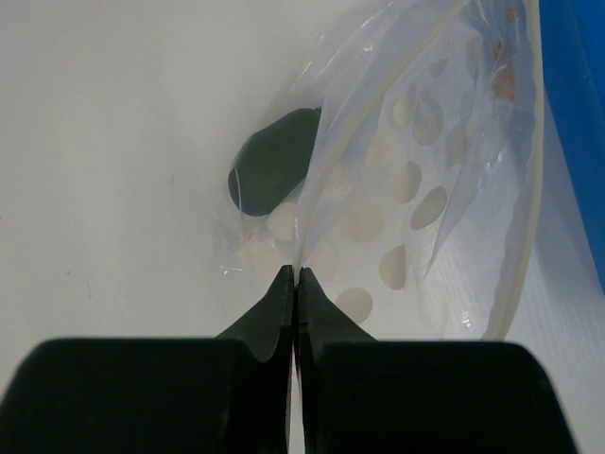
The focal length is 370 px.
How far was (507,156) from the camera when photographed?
293 mm

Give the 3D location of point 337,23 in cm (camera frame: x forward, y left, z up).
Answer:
(31.5, -2.9, 17.8)

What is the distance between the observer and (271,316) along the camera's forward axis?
9.4 cm

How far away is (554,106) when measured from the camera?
26.4cm

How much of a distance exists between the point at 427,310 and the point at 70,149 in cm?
38.7

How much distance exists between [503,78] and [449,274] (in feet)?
0.530

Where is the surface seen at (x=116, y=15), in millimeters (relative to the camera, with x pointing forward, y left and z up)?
(361, 185, 213)

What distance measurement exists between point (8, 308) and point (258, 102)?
366mm

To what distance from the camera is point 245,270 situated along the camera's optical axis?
34.6 centimetres

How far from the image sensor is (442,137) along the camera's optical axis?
302mm

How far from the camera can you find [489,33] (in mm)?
287

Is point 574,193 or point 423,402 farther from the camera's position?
point 574,193

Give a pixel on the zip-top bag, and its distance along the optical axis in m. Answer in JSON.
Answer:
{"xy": [425, 189], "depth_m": 0.309}

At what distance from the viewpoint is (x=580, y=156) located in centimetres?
24.2

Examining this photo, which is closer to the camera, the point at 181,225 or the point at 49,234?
the point at 181,225

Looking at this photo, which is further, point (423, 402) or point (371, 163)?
point (371, 163)

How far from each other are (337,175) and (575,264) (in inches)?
7.94

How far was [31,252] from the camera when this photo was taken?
0.401m
